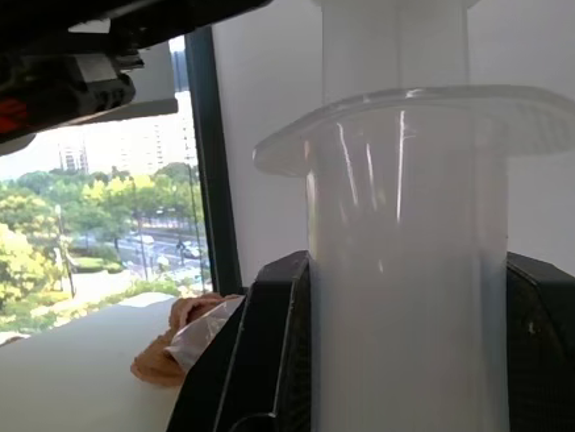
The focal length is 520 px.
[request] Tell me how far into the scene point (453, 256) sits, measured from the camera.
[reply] 0.078 m from the camera.
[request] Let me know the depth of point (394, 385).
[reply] Depth: 0.078 m.
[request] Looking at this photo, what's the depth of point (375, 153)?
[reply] 0.081 m, roughly.
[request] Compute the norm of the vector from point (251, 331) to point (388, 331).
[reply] The distance is about 0.021 m.
